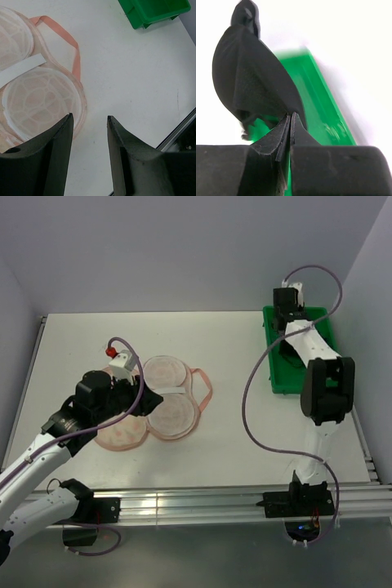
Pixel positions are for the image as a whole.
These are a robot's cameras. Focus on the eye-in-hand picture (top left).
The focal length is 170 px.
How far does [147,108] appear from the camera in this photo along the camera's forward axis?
468 mm

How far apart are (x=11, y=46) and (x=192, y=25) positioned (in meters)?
0.65

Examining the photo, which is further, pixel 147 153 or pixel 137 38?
pixel 137 38

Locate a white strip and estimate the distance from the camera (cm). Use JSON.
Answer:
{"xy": [11, 75], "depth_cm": 32.1}

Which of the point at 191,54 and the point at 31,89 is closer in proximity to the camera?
the point at 31,89

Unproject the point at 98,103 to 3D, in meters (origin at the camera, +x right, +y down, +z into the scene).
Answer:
(0.001, 0.013, 0.404)

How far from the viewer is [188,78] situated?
0.58 meters

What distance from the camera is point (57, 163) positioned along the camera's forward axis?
0.302 ft

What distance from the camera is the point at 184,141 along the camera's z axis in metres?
0.48

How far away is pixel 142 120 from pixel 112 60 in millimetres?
175

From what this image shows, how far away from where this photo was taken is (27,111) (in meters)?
0.33

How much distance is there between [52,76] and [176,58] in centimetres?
42.8

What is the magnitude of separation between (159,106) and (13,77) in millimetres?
381

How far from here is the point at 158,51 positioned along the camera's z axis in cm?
54.3

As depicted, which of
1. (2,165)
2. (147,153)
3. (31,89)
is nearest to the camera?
(2,165)

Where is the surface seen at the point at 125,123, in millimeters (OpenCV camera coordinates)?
(67, 63, 425)

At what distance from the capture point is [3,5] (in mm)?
359

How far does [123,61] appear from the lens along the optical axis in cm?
46.9
